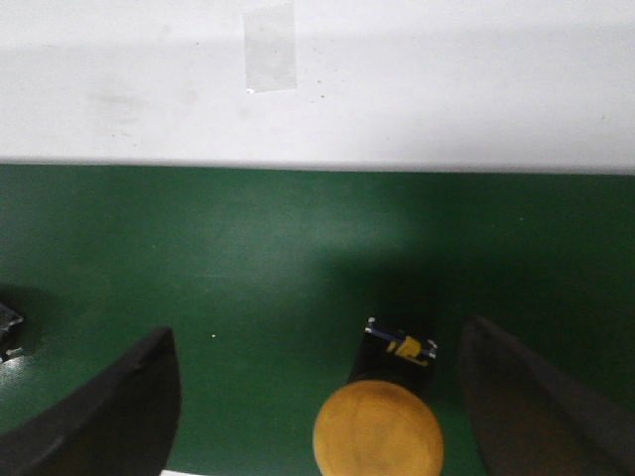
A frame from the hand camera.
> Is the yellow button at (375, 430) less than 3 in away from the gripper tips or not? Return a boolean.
true
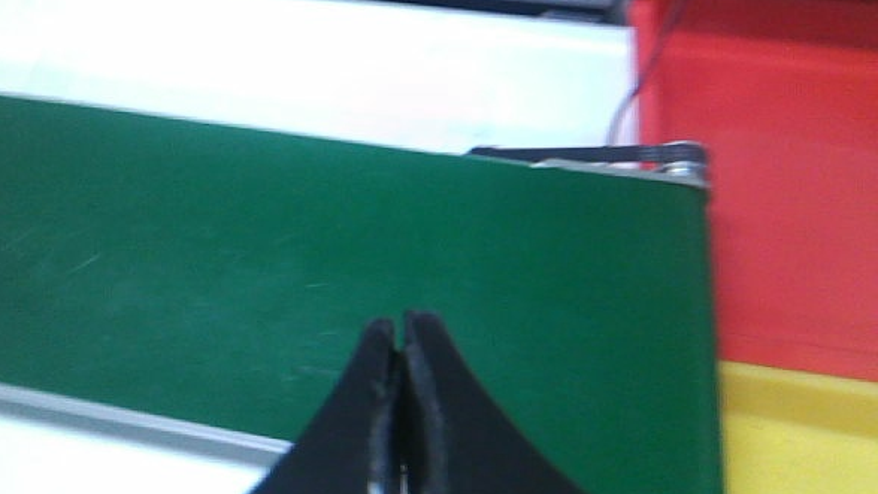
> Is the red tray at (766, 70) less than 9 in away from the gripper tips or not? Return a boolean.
false
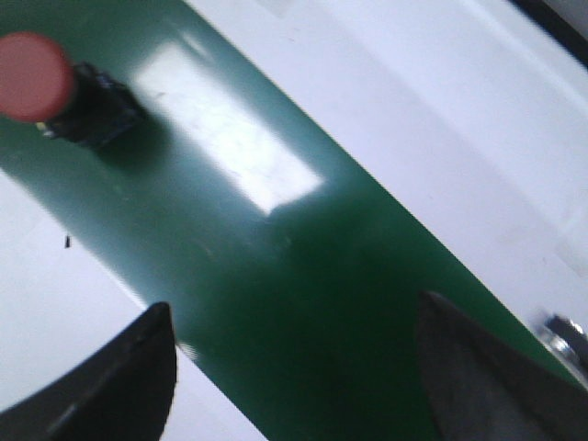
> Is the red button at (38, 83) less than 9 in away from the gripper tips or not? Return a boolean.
true
